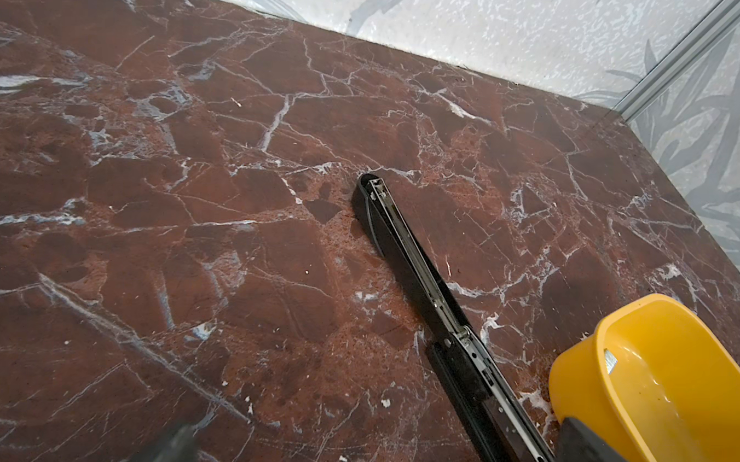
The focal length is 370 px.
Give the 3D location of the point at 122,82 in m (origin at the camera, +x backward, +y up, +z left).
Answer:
(-0.304, 0.114, 0.202)

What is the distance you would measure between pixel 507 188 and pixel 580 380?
223 mm

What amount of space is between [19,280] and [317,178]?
202 mm

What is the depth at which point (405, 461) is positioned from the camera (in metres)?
0.230

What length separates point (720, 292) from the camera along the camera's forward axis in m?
0.490

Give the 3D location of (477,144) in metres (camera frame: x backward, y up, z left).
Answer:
(-0.458, 0.101, -0.134)

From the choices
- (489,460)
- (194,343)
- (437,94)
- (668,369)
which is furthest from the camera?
(437,94)

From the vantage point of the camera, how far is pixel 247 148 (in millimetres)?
316

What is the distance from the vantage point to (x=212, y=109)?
32.4cm

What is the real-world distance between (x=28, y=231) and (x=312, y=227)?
0.567ft

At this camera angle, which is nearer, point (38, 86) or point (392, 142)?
point (38, 86)

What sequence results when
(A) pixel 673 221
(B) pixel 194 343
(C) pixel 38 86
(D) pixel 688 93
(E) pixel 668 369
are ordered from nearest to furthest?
(B) pixel 194 343 < (C) pixel 38 86 < (E) pixel 668 369 < (A) pixel 673 221 < (D) pixel 688 93

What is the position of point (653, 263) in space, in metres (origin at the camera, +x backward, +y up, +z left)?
(-0.465, -0.039, -0.363)

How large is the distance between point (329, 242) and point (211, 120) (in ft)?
0.472

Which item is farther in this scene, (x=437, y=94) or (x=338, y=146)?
(x=437, y=94)

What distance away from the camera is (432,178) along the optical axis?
15.29 inches

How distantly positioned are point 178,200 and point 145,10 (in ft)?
0.712

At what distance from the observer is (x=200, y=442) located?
0.646 feet

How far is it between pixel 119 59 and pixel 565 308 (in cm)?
45.6

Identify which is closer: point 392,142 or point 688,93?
point 392,142

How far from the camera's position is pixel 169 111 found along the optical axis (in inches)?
12.04

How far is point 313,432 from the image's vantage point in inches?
8.64

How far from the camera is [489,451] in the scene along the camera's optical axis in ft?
0.807
